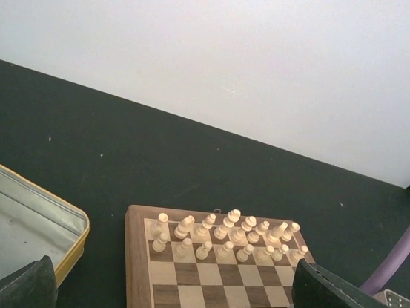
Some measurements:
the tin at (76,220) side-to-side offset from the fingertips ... left by 4.6 inches
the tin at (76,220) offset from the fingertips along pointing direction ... 8.3 inches
